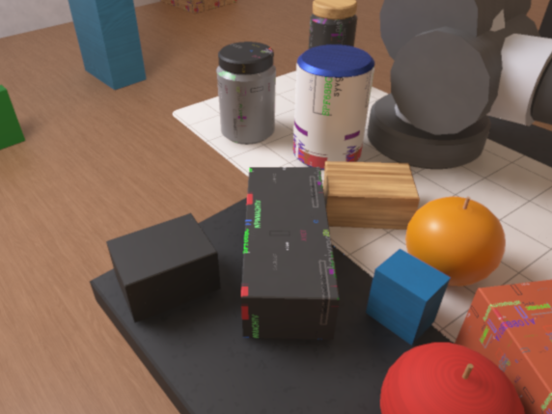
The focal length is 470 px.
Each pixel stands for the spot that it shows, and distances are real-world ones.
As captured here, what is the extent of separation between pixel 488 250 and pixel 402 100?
185 millimetres

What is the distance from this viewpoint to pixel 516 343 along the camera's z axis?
0.883 ft

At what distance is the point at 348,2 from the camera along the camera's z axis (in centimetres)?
60.5

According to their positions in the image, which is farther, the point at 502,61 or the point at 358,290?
the point at 502,61

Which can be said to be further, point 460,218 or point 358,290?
point 358,290

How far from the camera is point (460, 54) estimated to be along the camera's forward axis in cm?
41.1

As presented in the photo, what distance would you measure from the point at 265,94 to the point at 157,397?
764 mm

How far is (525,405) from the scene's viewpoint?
26.7cm

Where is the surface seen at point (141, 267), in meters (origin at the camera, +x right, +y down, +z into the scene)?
(-0.097, 0.044, 0.333)

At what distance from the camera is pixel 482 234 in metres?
0.344

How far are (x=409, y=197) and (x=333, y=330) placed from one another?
0.465 feet

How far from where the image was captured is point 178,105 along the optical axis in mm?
2052

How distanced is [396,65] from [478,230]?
0.624 feet

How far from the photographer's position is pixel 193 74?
231.0 centimetres

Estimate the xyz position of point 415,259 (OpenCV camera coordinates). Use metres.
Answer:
(0.096, 0.036, 0.339)

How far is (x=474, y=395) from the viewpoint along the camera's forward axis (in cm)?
24.2

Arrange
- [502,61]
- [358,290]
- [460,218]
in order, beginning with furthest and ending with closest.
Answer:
[502,61]
[358,290]
[460,218]
